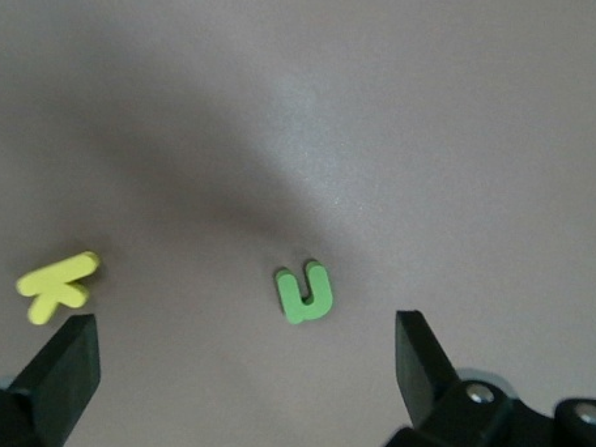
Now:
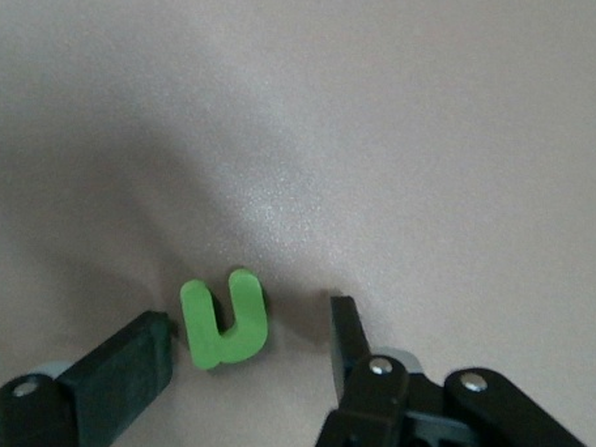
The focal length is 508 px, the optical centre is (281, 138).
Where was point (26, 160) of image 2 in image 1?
[176, 201]
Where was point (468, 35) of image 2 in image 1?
[463, 91]
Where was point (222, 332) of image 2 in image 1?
[304, 301]
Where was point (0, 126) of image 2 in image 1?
[159, 182]
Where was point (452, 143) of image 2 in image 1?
[453, 168]
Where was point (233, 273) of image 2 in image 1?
[308, 264]
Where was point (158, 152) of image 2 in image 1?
[256, 190]
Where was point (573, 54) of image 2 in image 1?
[544, 96]
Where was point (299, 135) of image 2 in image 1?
[347, 172]
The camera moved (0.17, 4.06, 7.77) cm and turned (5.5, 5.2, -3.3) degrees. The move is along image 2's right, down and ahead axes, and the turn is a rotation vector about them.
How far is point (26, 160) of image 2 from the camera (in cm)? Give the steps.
Same point in image 1: (176, 201)
Lens distortion: small
With the camera's turn undone = (176, 201) rotated by (-5.5, -5.2, 3.3) degrees = (120, 246)
Disparity in x = 120 - 26 = 94 px
Pixels from centre = 120 - 281 = -161 px
Depth = (focal length × move right - pixels from centre × move ahead) / disparity = (508 × 0.17 - (-161) × 7.77) / 94 = (86.36 - (-1250.97)) / 94 = 1337.33 / 94 = 14.2 cm
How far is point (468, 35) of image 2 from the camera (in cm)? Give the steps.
Same point in image 1: (463, 91)
Lens distortion: small
With the camera's turn undone = (463, 91) rotated by (-5.5, -5.2, 3.3) degrees = (413, 149)
Disparity in y = 149 - 35 = 114 px
Pixels from centre = 149 - 138 = 11 px
Depth = (focal length × move down - pixels from centre × move ahead) / disparity = (508 × 4.06 - 11 × 7.77) / 114 = (2062.48 - 85.47) / 114 = 1977.01 / 114 = 17.3 cm
